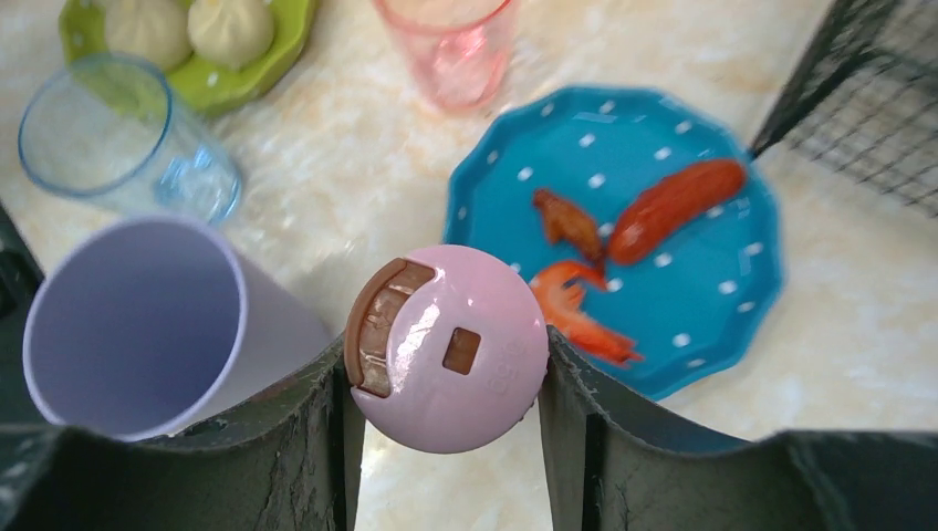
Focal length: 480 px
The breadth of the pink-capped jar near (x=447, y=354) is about 4.5 cm.
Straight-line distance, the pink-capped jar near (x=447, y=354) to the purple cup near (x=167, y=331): 19.6 cm.
